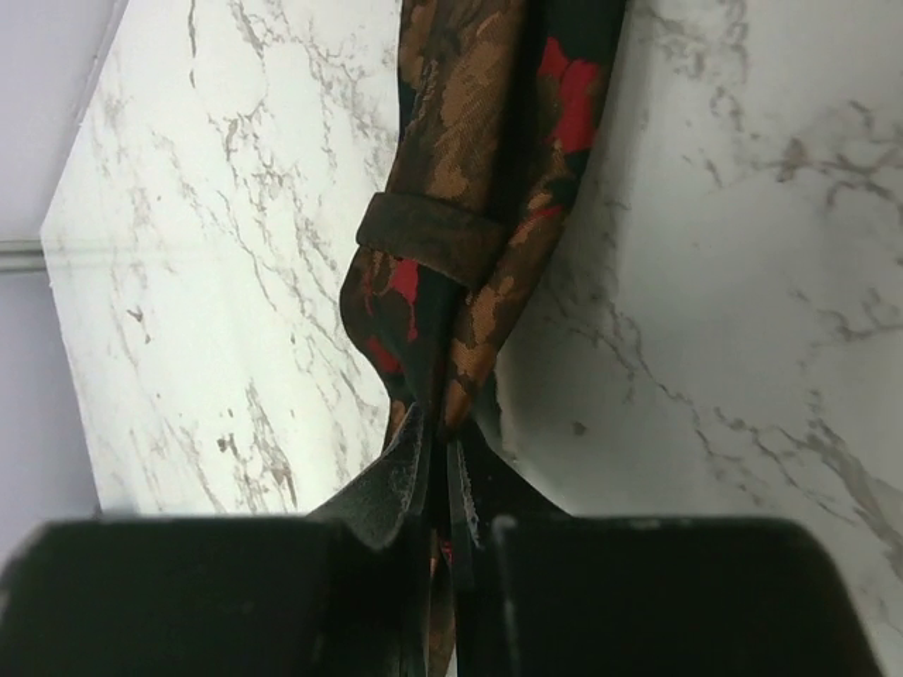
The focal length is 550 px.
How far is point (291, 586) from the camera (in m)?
0.032
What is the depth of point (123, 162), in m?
0.345
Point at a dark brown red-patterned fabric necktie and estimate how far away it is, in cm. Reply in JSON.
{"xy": [502, 78], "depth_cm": 11.5}
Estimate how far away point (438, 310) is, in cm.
12.4
